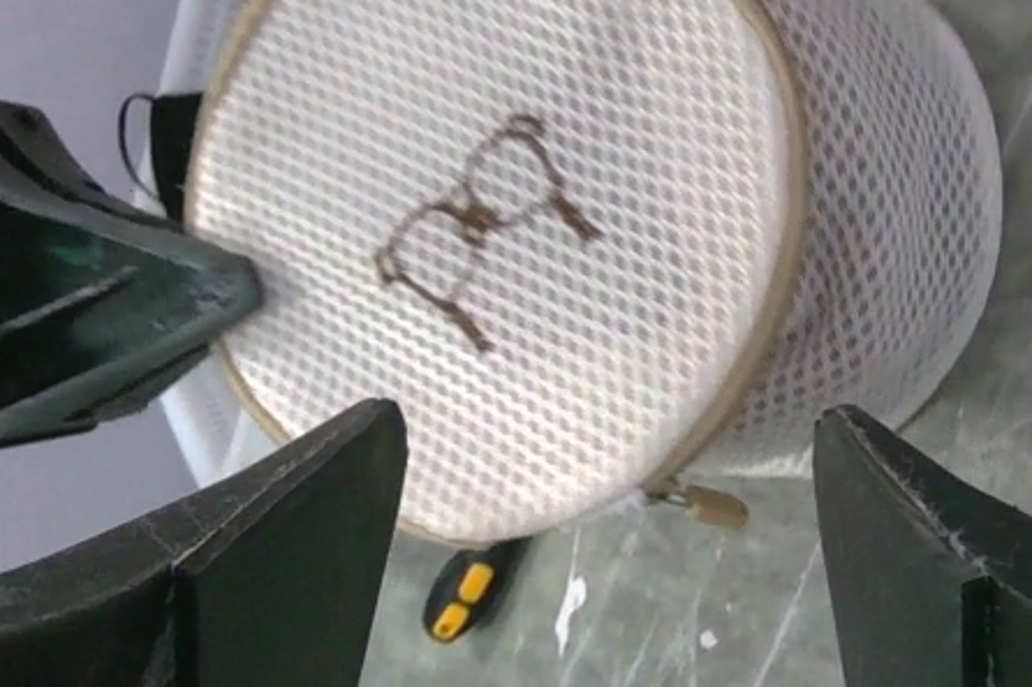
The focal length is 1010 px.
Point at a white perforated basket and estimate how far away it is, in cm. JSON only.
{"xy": [598, 142], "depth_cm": 22.5}
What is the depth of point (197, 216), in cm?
26.4
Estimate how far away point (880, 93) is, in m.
0.230
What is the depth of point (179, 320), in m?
0.262
